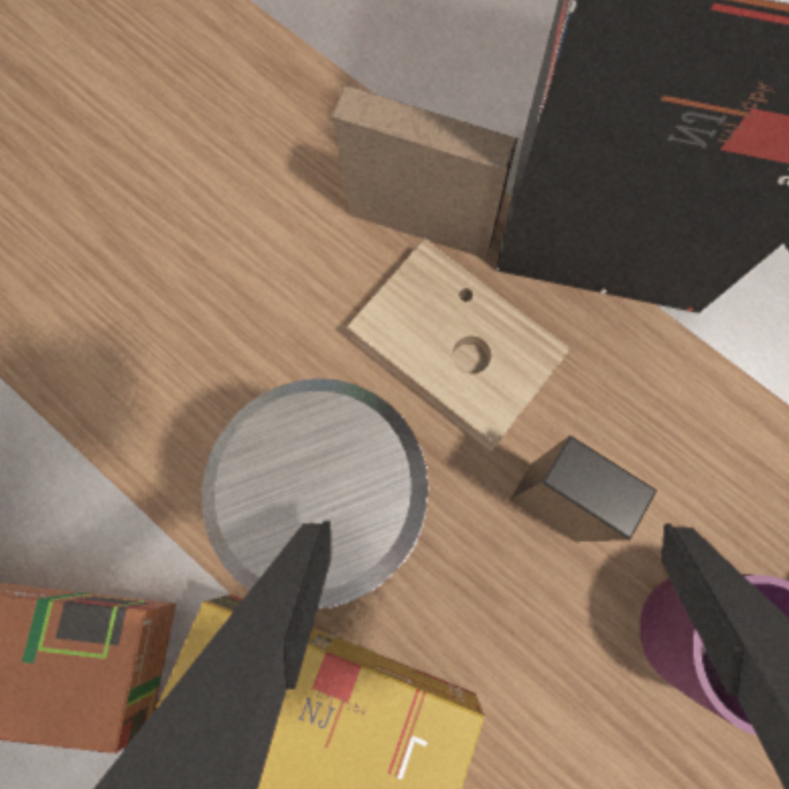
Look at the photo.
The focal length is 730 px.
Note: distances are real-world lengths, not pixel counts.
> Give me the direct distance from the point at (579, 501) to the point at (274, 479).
10 centimeters
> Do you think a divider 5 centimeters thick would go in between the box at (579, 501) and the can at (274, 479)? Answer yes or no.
no
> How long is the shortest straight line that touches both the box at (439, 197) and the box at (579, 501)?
9 centimeters
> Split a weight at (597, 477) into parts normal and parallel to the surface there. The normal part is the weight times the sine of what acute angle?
90 deg
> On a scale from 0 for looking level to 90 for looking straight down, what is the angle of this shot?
78 deg
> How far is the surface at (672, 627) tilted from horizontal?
89 deg
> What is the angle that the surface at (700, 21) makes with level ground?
90 deg
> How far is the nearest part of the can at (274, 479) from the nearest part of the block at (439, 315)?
3 centimeters
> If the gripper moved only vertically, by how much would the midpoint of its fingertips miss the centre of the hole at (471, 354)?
7 centimeters
